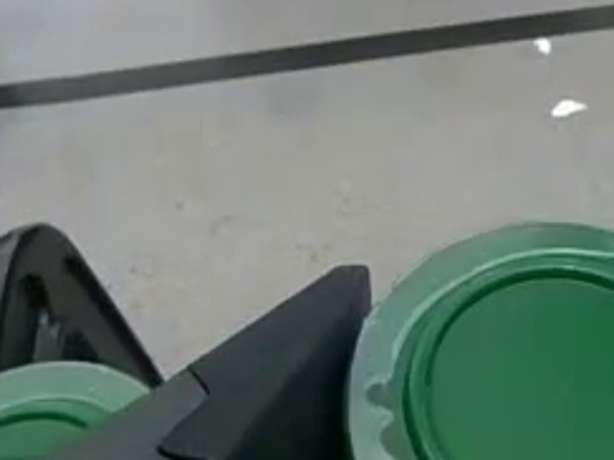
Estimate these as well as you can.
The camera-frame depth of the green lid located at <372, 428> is 3.2 inches.
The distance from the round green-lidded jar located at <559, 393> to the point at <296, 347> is 1.0 inches.
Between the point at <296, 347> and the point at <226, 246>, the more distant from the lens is the point at <226, 246>.
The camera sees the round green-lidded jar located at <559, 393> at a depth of 3.2 inches.
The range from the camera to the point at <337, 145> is 56.0 inches.
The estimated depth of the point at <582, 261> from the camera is 3.5 inches.
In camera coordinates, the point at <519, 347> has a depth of 3.3 inches.
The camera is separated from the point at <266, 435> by 2.7 inches.
